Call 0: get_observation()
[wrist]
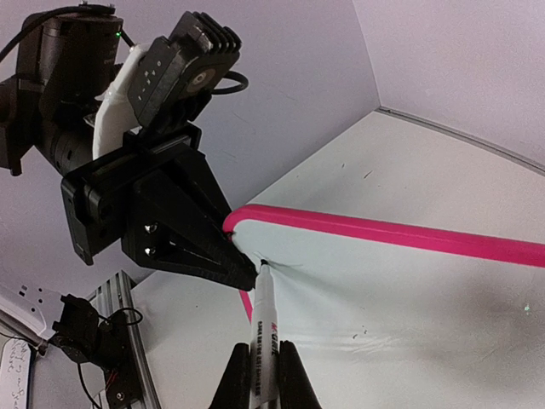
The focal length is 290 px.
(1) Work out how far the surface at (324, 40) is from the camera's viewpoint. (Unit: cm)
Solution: approximately 55.9 cm
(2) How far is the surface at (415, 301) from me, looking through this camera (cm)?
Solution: approximately 10.5 cm
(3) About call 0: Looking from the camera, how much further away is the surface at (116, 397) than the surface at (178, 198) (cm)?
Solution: approximately 21.0 cm
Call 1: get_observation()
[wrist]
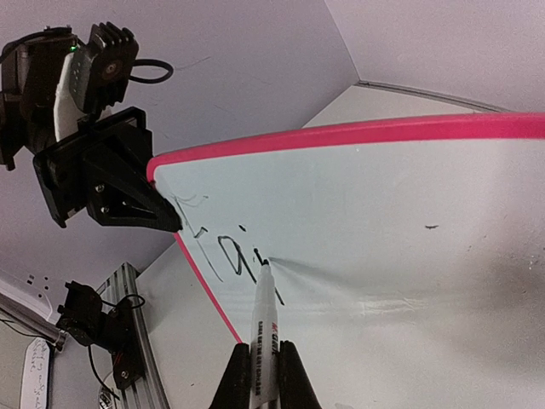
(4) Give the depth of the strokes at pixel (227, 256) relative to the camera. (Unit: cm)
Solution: approximately 17.1 cm
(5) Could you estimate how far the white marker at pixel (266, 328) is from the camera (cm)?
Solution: approximately 10.0 cm
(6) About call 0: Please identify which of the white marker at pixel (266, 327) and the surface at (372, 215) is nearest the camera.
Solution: the white marker at pixel (266, 327)
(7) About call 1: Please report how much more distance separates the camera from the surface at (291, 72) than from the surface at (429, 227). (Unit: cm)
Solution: approximately 53.7 cm
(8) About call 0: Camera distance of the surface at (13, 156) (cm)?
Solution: approximately 15.9 cm
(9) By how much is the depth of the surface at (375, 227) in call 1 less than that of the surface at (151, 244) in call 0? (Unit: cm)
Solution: 6.3 cm
